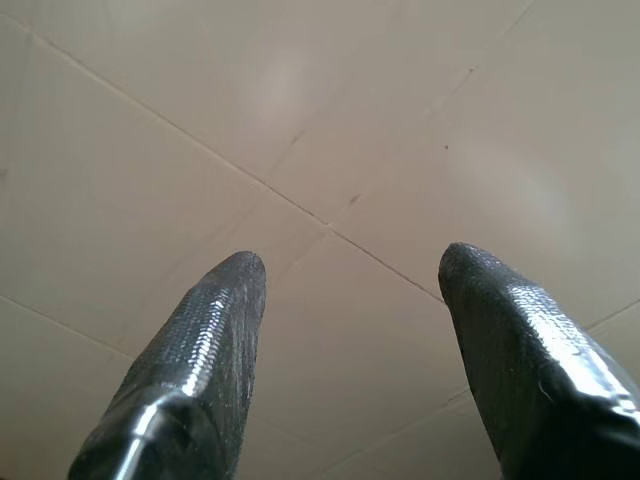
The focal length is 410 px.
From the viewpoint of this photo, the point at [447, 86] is 8.2 in away.
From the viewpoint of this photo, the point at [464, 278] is 3.5 in away.
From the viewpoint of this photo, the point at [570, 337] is 2.4 in away.
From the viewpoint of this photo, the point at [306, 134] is 9.3 in away.
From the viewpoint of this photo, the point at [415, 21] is 7.6 in away.
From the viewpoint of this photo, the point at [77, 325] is 14.7 in away.
